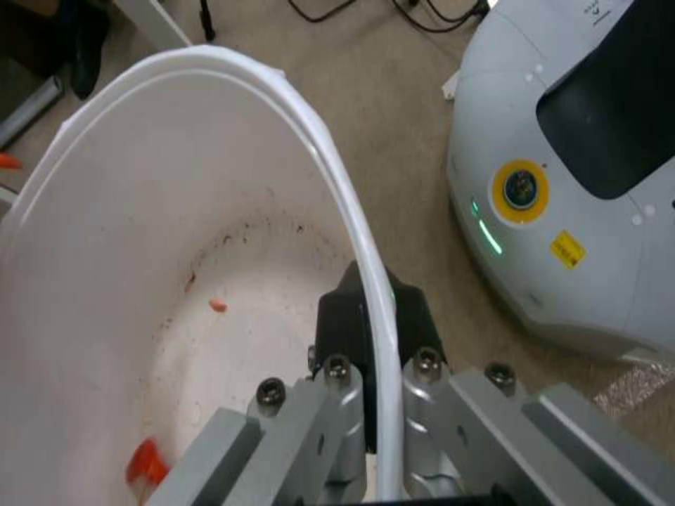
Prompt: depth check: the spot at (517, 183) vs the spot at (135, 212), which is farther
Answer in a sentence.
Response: Checking the spot at (517, 183) against the spot at (135, 212), the farther from the camera turns out to be the spot at (517, 183).

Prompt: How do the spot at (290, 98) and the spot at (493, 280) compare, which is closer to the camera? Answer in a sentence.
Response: Between the spot at (290, 98) and the spot at (493, 280), the one more in the foreground is the spot at (290, 98).

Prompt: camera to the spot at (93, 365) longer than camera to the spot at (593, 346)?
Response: No

